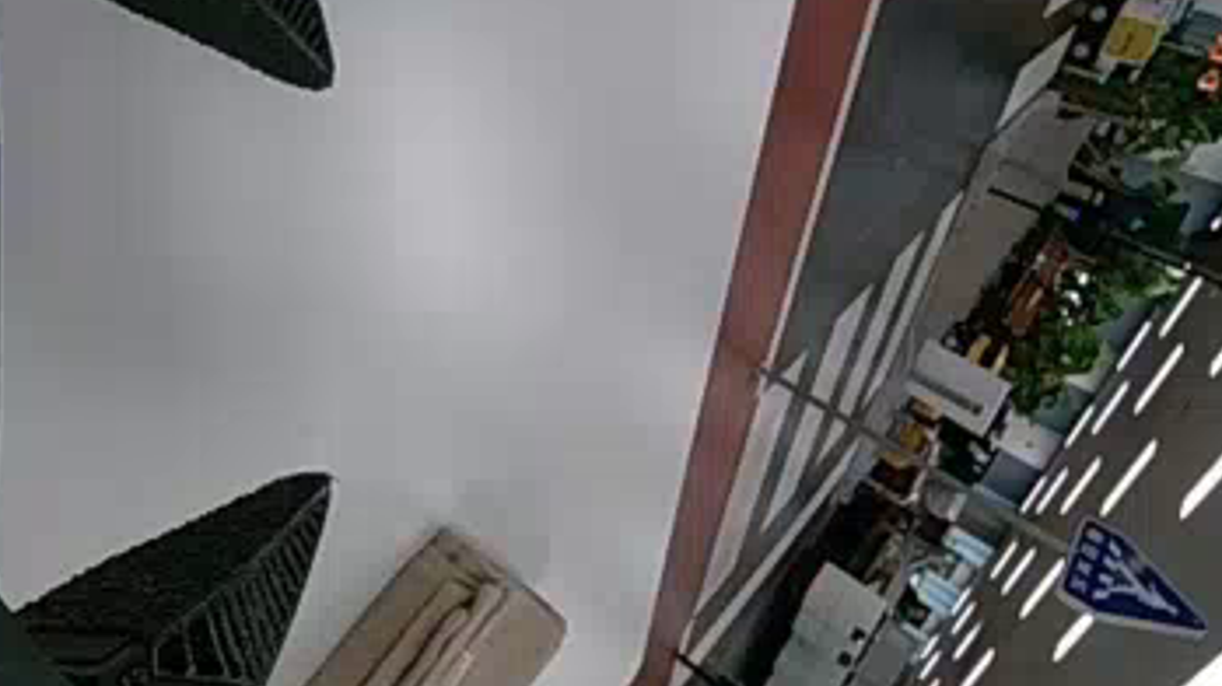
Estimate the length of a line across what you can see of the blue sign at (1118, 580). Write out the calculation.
True span: about 54.7 cm
Edge pixels: (1070, 557), (1205, 624)
Span in pixels = sqrt((1205 - 1070)^2 + (624 - 557)^2) = 151 px
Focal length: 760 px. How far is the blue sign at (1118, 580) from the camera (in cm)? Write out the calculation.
Distance = focal length * true span / span in pixels = 760 * 54.7 / 151 = 275.3 cm
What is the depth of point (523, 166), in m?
0.354
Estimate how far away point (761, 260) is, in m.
3.092
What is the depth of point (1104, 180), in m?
8.132
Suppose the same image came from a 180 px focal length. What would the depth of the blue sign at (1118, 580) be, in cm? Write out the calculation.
Distance = focal length * true span / span in pixels = 180 * 54.7 / 151 = 65.2 cm
